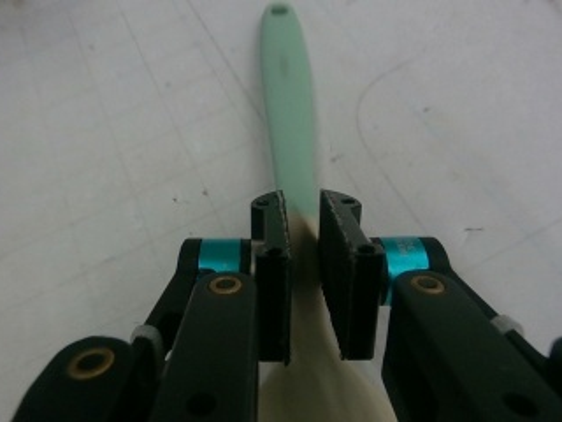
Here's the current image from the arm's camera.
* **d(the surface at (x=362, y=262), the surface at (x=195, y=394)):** 0.040 metres.
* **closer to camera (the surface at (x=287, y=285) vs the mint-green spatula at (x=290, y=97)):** The surface at (x=287, y=285).
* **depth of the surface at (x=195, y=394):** 0.045 metres.
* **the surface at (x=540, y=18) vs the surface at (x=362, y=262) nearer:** The surface at (x=362, y=262).
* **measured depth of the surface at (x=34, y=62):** 0.169 metres.
